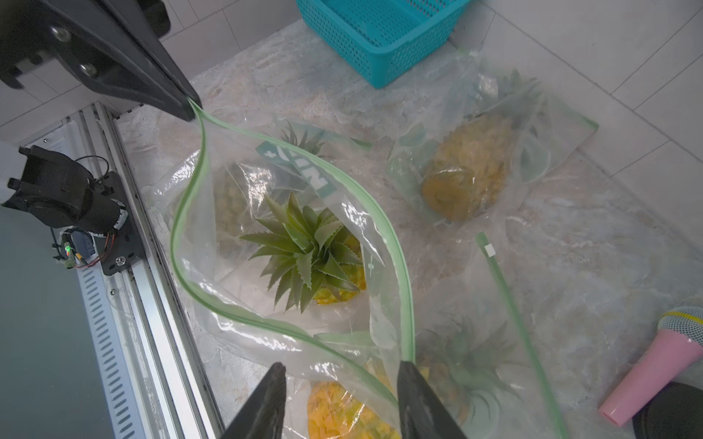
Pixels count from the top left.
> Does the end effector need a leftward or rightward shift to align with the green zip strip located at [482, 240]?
Right
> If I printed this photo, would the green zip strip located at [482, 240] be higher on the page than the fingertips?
Yes
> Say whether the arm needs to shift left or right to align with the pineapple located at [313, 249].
Left
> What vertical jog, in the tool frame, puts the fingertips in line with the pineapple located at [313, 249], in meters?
Down: 0.026 m
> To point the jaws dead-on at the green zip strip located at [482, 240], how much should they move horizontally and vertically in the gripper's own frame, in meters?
Right: 0.225 m; down: 0.100 m
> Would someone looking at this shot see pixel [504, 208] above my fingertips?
Yes
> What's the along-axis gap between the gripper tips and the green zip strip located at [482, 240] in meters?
~0.290 m
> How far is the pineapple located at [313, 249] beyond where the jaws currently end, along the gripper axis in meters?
~0.133 m
